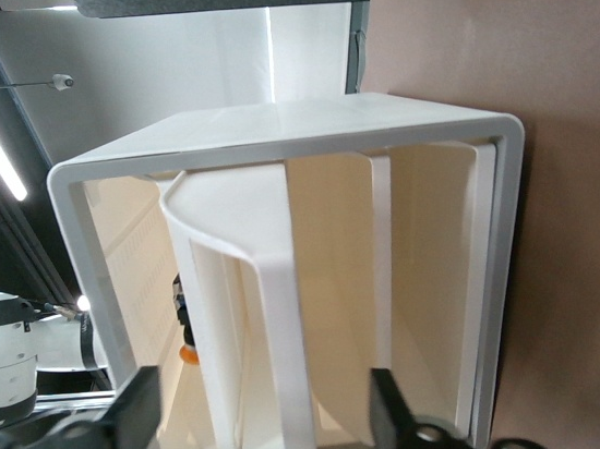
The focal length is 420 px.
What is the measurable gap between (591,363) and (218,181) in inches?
8.87

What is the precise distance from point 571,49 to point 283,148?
0.16m

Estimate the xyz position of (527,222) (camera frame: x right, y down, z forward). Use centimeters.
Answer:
(14.8, -0.1, 27.8)

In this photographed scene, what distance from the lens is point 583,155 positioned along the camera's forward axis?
0.22 metres

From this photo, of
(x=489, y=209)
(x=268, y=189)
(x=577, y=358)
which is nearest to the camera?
(x=268, y=189)

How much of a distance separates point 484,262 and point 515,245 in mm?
24

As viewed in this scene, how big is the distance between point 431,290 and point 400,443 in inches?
12.61

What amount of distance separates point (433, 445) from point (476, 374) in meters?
0.26

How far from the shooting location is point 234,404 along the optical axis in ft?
1.17

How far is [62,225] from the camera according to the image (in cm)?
25.9

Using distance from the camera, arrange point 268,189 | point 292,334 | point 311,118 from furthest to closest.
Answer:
1. point 311,118
2. point 268,189
3. point 292,334

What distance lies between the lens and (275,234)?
0.15m

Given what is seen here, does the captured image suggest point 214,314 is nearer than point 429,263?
Yes

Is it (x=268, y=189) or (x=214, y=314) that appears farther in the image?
(x=214, y=314)

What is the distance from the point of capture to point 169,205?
0.20 metres

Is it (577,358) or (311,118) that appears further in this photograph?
(311,118)

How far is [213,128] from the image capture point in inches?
13.39

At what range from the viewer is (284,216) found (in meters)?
0.17

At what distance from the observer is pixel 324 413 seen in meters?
0.40

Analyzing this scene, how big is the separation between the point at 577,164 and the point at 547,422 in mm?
164

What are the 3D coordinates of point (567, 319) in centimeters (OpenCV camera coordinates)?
(15.5, 5.5, 24.4)

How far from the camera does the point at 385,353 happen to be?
1.043 ft

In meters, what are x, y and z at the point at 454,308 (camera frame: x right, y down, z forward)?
(0.131, 0.072, 0.359)
